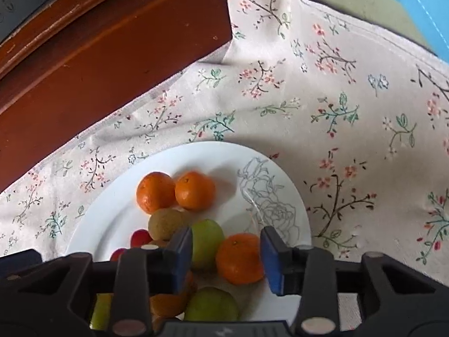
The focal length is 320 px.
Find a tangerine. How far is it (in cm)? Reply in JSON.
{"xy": [241, 257], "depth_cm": 17.4}
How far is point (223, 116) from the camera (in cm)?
28.9
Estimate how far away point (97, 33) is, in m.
0.300
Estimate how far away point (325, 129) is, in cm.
24.1
